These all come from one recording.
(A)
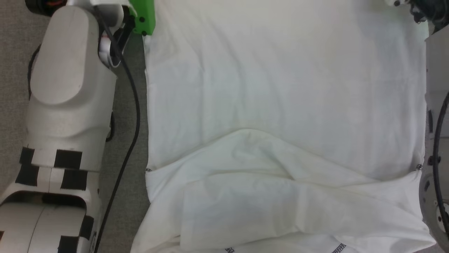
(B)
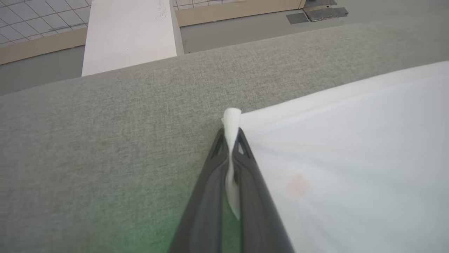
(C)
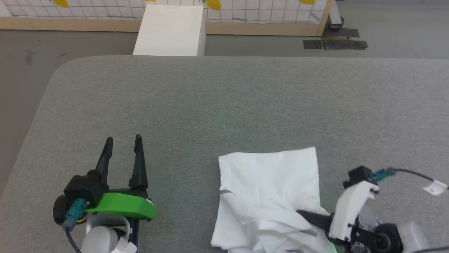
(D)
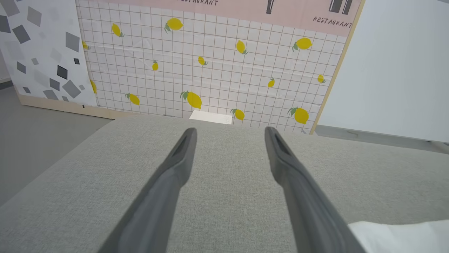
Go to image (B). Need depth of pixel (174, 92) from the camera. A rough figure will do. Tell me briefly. 11cm, roughly.
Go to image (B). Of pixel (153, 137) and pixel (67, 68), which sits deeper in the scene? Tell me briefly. Pixel (67, 68) is farther.
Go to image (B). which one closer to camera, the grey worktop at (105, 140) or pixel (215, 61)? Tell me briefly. That's the grey worktop at (105, 140).
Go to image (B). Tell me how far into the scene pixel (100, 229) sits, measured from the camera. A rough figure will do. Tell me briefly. Maybe 8cm.
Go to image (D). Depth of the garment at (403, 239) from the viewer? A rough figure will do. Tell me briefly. The camera is 19cm from the garment at (403, 239).
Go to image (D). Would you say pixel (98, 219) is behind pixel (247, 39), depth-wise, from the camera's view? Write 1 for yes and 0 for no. 0
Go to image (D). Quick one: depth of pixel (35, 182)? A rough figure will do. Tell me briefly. 24cm, roughly.
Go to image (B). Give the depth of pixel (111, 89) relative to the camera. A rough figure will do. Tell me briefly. Depth: 11cm.
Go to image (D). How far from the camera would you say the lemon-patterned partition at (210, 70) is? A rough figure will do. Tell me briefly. Estimated at 86cm.
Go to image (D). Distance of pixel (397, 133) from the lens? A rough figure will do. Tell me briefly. Roughly 113cm.
